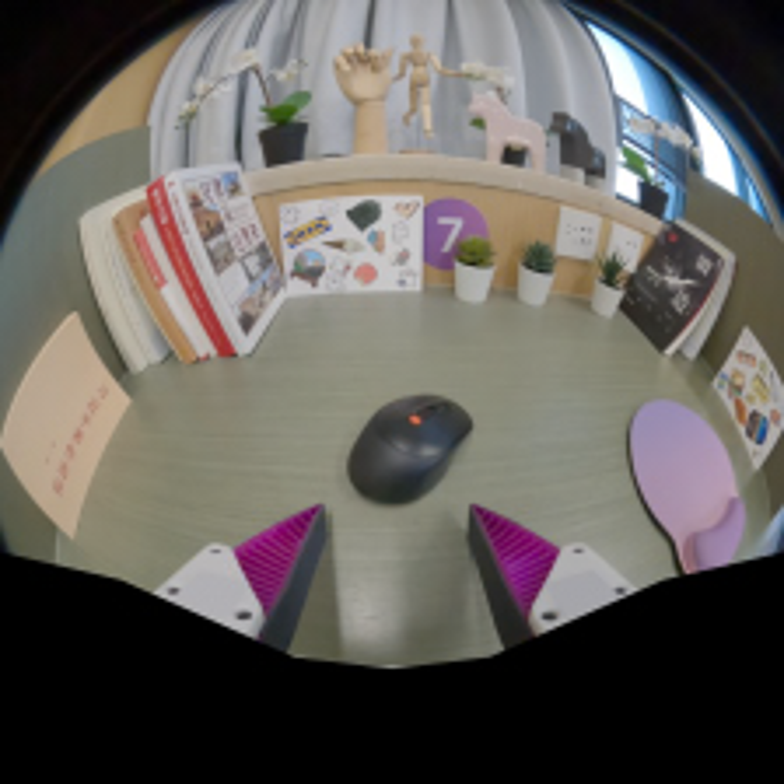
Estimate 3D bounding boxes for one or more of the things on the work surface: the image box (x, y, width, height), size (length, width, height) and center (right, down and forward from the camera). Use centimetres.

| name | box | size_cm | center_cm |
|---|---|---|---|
| black computer mouse | [346, 396, 126, 108] | [9.4, 5.8, 4.1] | [1.5, 4.1, 22.1] |

